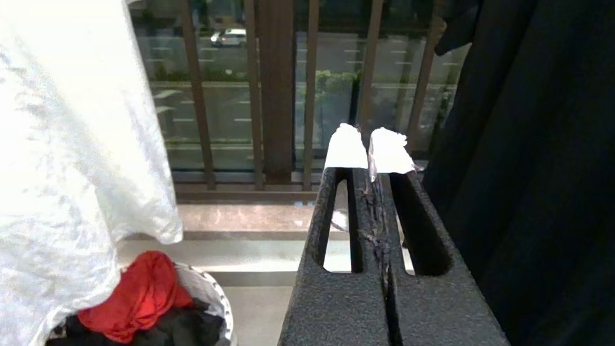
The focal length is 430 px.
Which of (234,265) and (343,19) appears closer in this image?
(343,19)

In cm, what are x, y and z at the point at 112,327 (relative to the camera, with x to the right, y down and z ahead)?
(-36.9, 29.2, 83.6)

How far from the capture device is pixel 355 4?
0.854 metres

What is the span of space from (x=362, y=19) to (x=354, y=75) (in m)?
0.133

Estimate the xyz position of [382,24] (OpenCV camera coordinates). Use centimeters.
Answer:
(15.8, -31.2, 88.3)

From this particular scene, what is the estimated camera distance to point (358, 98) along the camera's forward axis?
39.55 inches

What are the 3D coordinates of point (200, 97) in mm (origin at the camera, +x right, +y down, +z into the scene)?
(-252, -180, 1022)

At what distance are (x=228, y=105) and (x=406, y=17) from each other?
457 millimetres

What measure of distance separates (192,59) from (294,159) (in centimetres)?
34.6

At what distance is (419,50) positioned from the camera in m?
0.922

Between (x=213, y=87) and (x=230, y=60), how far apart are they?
0.082 meters

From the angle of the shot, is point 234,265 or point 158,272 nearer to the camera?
point 158,272

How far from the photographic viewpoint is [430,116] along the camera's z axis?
1.037 meters

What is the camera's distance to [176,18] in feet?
2.939

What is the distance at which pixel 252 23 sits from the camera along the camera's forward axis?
2.921 feet

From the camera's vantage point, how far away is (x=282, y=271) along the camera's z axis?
126.1 centimetres

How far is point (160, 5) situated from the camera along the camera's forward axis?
878mm

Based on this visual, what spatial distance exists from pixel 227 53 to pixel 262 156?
280mm

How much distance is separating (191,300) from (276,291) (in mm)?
416

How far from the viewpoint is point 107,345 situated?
0.828m
